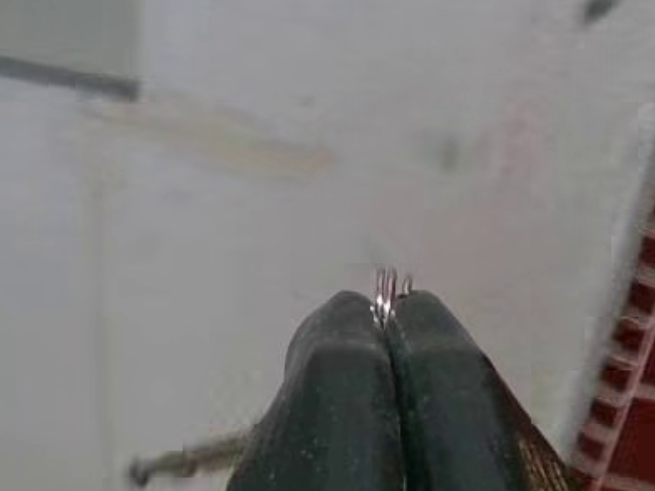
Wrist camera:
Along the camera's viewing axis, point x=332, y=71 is 0.345 m out.
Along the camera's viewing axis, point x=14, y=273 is 0.449 m out.
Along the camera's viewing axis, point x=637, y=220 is 0.312 m out.
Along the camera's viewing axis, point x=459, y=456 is 0.062 m out.
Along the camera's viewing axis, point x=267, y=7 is 0.348 m out.
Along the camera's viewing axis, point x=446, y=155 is 0.337 m out.
